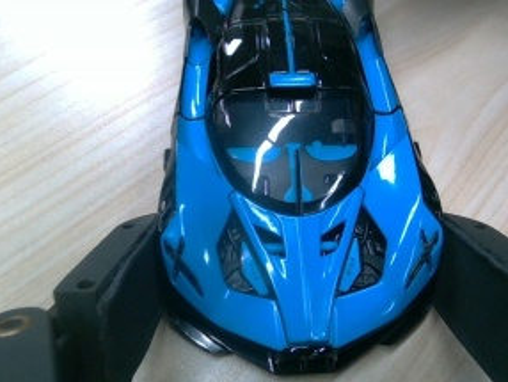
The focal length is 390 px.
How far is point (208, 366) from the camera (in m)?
0.097
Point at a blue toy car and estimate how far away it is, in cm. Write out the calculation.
Pixel: (302, 231)
Endpoints: (164, 186), (432, 186)
Apparent size = 432 - 164 = 268 px
Physical size ≈ 6.0 cm
Depth = focal length × physical size / apparent size = 390 × 6.0 / 268 = 8.7 cm
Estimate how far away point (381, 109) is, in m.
0.095
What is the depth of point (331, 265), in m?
0.078
